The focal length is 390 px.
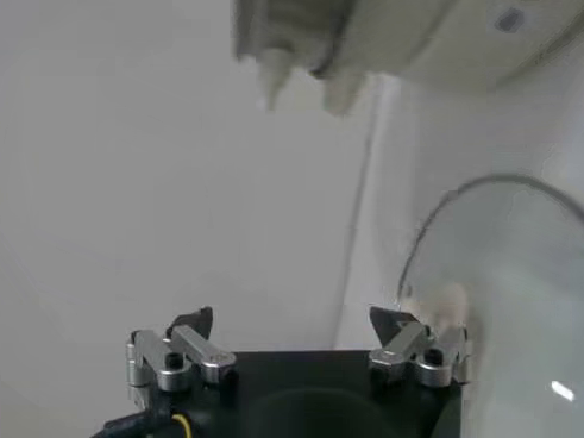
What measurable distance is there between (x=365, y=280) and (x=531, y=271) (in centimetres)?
33.6

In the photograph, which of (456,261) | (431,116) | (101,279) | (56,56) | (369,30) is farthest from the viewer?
(101,279)

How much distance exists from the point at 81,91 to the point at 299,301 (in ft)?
1.621

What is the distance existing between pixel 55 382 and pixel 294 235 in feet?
1.655

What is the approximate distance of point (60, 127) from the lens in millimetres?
587

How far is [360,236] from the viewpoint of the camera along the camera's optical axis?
25.79 inches

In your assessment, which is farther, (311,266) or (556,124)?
(311,266)

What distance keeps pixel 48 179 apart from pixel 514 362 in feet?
2.138

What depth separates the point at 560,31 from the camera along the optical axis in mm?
253

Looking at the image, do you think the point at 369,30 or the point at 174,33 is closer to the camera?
the point at 369,30

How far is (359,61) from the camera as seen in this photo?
0.959 feet

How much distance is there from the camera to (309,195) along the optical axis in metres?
0.667

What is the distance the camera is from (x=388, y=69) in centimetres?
31.1

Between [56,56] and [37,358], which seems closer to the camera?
[56,56]

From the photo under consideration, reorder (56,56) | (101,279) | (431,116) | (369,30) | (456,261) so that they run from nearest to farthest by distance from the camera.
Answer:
(369,30)
(456,261)
(431,116)
(56,56)
(101,279)

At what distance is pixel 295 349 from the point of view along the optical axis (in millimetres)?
721

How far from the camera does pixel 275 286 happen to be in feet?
2.265

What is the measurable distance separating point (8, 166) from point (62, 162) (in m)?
0.083

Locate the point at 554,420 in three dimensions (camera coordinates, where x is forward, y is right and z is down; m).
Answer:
(0.249, 0.162, 0.125)

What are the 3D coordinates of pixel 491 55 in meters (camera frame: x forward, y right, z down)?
(0.276, 0.135, -0.111)

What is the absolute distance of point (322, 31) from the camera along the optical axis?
0.267 metres

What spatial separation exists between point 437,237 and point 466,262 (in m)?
0.058

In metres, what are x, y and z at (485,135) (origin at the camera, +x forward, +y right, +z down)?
(0.342, 0.163, -0.071)
